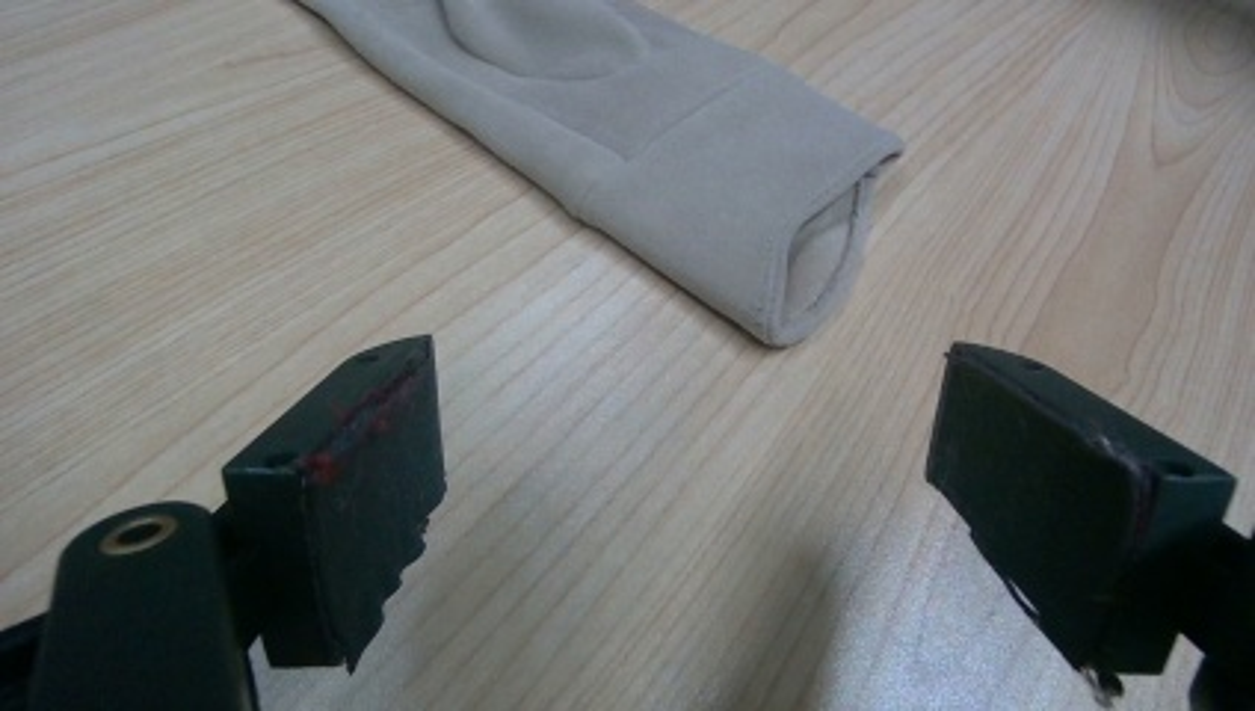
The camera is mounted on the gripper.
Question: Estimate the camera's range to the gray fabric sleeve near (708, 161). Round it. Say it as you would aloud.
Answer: seventeen centimetres

